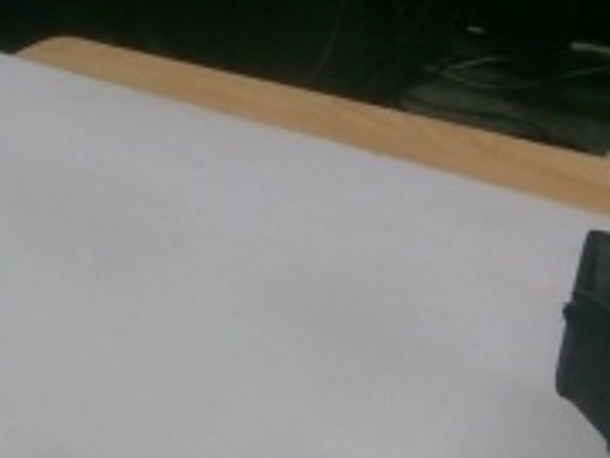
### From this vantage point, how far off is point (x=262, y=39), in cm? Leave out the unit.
161.2

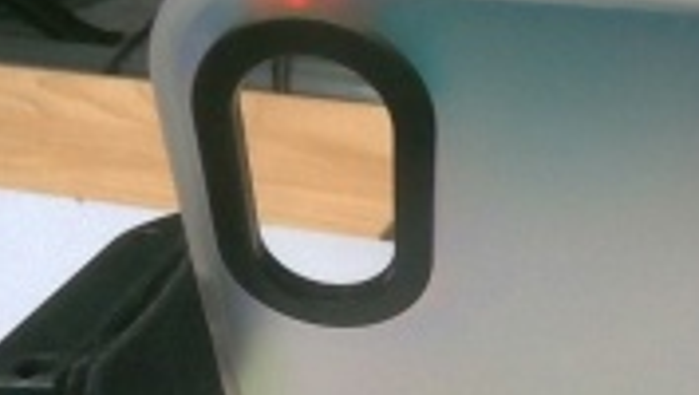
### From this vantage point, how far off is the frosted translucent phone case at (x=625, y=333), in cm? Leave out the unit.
7.2

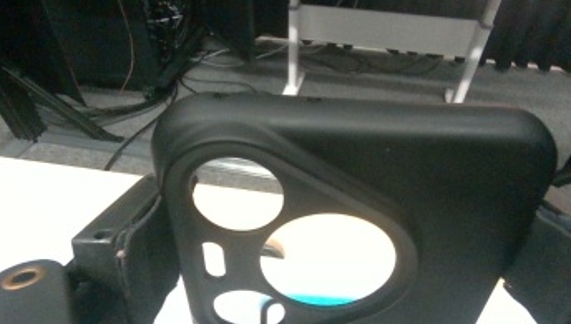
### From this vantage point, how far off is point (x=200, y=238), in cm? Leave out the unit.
7.9

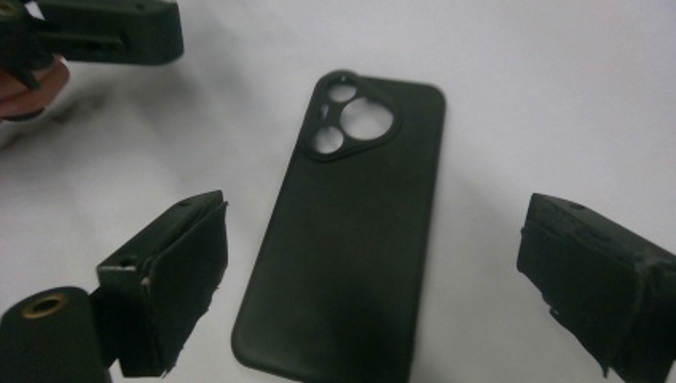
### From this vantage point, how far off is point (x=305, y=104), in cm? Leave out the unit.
21.5

